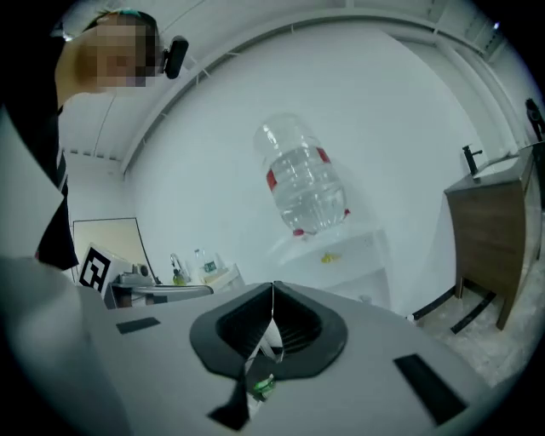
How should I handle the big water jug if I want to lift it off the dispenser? Grip it firmly with both hands and tip it upright as you lift, since it still holds water that could spill.
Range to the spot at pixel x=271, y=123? 398 millimetres
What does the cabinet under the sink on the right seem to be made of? Wood or wood-look panels
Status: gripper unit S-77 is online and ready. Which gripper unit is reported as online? The unit reported as online is S-77.
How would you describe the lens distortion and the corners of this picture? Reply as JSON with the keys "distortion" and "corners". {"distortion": "strong fisheye", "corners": "dark"}
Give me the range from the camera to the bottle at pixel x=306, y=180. 357 millimetres
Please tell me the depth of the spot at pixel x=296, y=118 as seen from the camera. 396 millimetres
